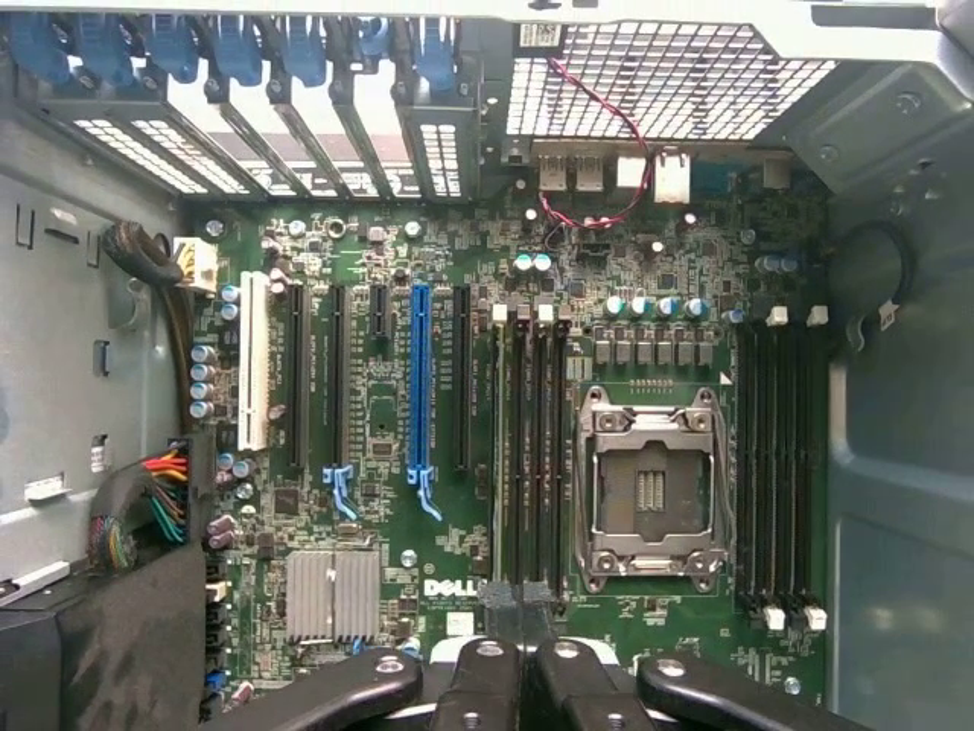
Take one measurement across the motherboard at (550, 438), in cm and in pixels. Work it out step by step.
Physical size: about 30.7 cm
Endpoints: (218, 438), (822, 438)
Size in the image = 822 - 218 = 604 px
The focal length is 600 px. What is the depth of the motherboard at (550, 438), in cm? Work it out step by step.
Depth = focal length * physical size / size in the image = 600 * 30.7 / 604 = 30.5 cm
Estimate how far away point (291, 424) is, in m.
0.295
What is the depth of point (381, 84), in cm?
19.7
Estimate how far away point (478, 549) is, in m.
0.303
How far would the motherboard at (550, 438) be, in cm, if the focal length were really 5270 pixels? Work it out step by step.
Depth = focal length * physical size / size in the image = 5270 * 30.7 / 604 = 267.9 cm
